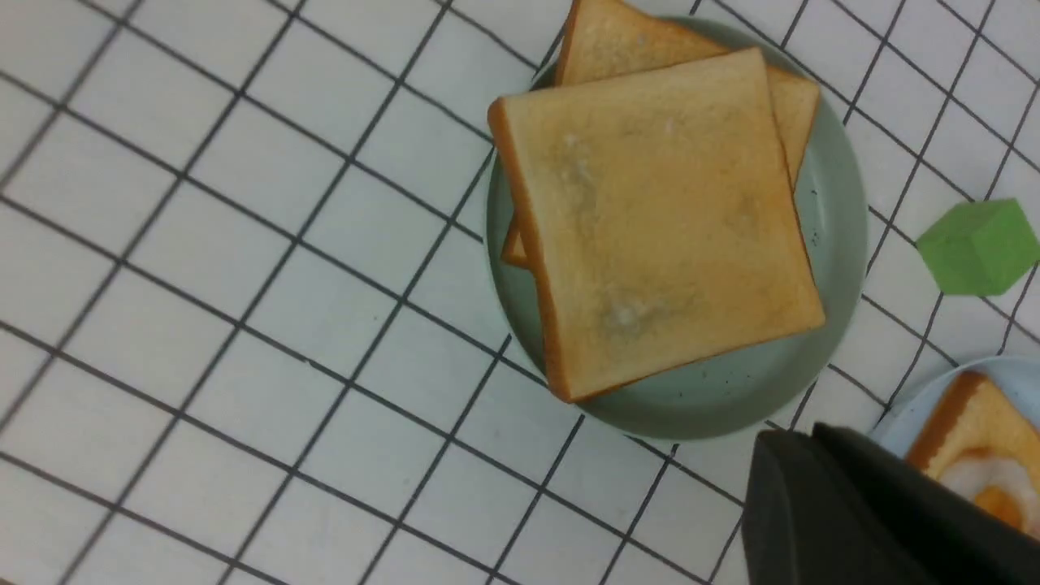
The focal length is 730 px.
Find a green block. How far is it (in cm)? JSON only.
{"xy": [980, 246], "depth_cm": 35.3}
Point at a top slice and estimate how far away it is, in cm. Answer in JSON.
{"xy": [644, 153], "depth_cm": 28.3}
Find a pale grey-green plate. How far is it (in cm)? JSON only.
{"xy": [705, 399], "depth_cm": 34.2}
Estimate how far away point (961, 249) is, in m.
0.359
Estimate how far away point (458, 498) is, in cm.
31.0
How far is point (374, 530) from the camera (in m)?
0.299
